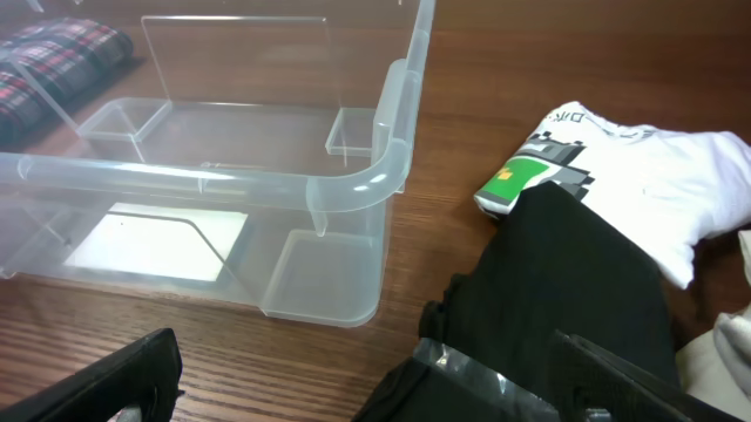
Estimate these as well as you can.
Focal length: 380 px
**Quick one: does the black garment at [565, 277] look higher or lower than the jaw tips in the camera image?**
higher

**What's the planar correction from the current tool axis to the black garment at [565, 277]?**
95mm right / 37mm down

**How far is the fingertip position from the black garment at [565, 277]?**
132mm

